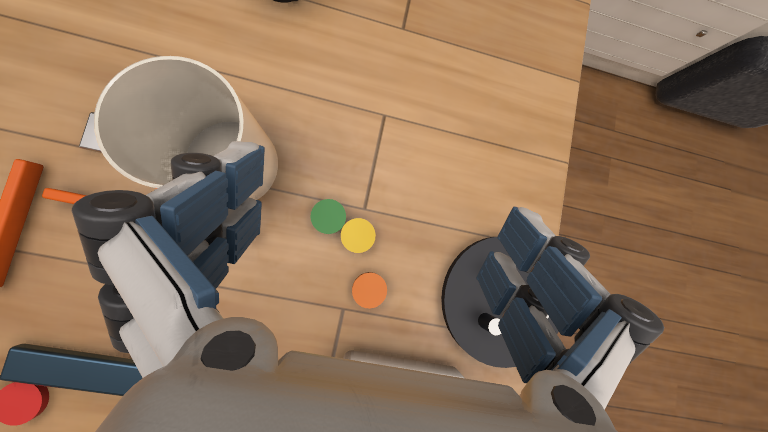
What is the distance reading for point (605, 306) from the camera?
0.091 metres

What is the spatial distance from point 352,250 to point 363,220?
0.040 metres

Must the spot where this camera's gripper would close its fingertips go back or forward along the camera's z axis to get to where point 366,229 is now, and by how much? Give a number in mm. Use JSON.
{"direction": "forward", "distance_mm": 222}

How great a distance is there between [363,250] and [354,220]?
1.56 inches

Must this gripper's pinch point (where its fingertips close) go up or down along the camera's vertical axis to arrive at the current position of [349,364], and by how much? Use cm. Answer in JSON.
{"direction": "down", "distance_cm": 2.6}

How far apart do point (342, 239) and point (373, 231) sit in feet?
0.132

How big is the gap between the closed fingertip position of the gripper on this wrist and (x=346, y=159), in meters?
0.251

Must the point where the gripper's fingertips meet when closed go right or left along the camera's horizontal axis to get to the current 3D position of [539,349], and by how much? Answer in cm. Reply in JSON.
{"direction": "right", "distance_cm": 5.8}

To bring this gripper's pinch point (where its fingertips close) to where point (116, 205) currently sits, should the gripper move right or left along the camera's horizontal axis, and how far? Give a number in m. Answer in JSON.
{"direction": "left", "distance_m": 0.064}

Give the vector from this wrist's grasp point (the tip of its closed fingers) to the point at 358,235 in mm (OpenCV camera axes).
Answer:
(-32, 23, 220)

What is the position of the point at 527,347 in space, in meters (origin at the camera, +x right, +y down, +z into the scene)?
(0.056, 0.052, 0.114)

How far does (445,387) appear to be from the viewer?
0.054 meters

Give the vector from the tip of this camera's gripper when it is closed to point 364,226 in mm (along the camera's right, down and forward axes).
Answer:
(-24, 12, 222)

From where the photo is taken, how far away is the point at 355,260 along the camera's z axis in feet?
1.226

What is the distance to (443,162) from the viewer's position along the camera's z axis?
1.316 feet

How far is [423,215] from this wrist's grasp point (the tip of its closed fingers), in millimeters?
248

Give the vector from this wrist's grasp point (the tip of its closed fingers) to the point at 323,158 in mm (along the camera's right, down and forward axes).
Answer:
(-78, -76, 230)

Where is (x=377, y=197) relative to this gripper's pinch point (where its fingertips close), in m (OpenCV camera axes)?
(-0.008, -0.026, 0.235)

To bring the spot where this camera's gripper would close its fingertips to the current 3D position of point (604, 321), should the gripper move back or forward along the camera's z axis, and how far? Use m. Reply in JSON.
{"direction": "back", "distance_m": 0.068}

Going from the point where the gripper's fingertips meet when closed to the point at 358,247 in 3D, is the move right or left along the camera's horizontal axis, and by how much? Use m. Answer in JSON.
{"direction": "left", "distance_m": 0.032}
